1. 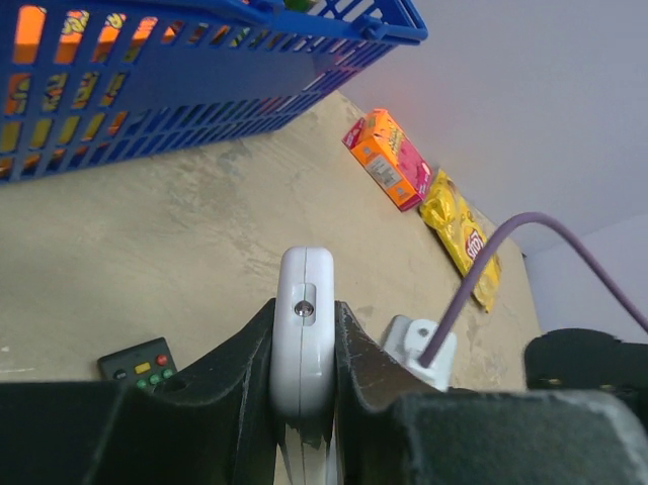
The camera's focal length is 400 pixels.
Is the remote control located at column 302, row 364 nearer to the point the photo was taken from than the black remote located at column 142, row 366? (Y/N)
Y

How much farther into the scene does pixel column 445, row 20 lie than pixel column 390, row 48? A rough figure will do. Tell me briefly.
About 18 cm.

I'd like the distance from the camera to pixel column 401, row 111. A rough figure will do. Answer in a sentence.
Pixel column 401, row 111 sits about 68 cm away.

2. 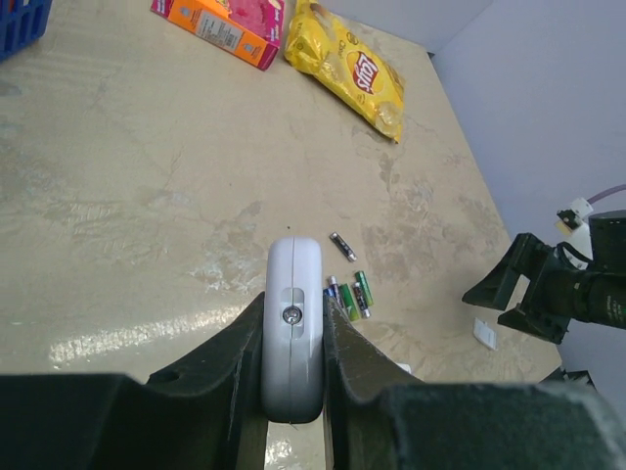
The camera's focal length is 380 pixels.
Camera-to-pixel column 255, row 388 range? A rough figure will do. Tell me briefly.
Somewhere near 10 cm.

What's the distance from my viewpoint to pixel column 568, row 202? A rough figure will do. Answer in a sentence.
The depth is 69 cm.

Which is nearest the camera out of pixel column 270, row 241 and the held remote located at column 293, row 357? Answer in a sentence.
The nearer one is the held remote located at column 293, row 357.

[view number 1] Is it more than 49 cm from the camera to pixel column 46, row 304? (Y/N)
N

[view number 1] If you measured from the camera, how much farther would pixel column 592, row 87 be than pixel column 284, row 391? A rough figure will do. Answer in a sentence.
The gap is 53 cm.

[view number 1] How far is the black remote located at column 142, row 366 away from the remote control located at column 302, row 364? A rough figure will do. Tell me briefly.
Estimated: 22 cm.

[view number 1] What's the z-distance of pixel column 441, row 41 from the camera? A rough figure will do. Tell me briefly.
About 58 cm.

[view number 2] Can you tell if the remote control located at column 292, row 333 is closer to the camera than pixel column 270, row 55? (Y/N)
Y

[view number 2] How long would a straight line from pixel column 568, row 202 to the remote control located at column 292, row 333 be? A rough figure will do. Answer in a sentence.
I get 75 cm.

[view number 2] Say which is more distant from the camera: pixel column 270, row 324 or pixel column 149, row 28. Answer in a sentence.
That would be pixel column 149, row 28.

